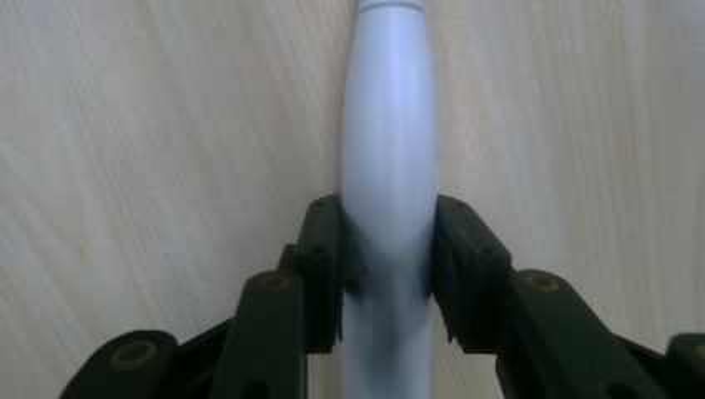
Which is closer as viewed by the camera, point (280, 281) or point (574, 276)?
point (280, 281)

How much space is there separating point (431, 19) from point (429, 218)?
0.059 metres

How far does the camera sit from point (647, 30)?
0.350ft

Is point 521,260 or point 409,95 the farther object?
point 521,260

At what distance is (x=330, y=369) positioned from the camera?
116mm

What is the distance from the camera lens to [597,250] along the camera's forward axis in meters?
0.123

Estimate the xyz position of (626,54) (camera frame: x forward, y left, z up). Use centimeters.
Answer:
(10.8, -8.3, 4.4)

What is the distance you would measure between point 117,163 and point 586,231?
0.152 m

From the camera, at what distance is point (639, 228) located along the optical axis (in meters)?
0.121

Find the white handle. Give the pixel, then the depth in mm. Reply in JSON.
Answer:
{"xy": [388, 167], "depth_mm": 83}

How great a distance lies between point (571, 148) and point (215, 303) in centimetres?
12.6

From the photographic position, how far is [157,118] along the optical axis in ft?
0.348

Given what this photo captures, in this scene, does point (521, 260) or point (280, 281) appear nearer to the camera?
point (280, 281)

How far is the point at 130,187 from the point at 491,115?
4.44 inches

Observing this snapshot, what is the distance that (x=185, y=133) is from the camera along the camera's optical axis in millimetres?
107

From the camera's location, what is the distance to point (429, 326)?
3.70 inches

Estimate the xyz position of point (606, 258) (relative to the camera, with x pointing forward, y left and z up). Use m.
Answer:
(0.123, -0.087, -0.020)

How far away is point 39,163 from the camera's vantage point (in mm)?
107
